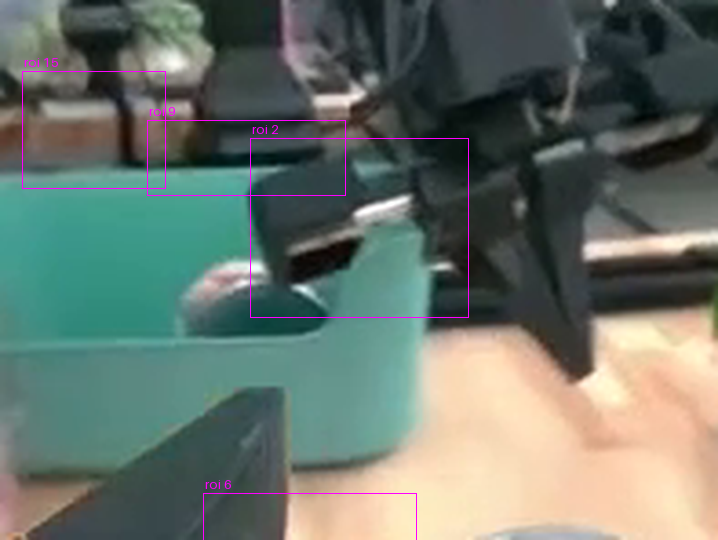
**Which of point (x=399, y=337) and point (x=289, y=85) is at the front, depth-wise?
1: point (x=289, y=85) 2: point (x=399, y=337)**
2

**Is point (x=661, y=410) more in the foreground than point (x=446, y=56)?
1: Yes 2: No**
2

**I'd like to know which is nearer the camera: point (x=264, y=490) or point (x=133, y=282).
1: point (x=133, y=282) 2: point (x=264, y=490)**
2

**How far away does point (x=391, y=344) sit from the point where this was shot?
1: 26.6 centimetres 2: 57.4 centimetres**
2

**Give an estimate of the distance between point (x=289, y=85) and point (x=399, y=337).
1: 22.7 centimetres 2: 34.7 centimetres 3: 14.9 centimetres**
1

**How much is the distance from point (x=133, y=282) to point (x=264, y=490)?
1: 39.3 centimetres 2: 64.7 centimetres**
2

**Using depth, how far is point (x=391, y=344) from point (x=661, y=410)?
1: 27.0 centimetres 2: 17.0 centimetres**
2

